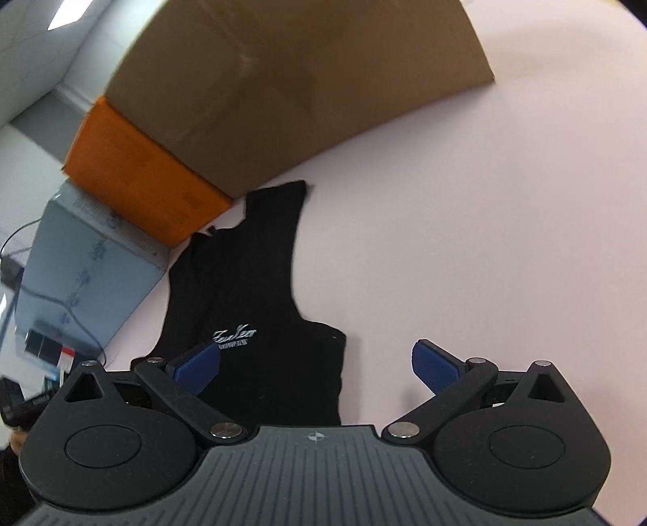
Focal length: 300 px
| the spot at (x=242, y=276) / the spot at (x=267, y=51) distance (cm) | 26 |
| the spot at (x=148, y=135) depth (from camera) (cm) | 38 |
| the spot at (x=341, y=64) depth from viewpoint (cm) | 27 |
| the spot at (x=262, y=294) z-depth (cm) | 31 |
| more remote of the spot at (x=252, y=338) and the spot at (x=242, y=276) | spot at (x=242, y=276) |
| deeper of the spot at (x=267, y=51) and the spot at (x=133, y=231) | spot at (x=133, y=231) |
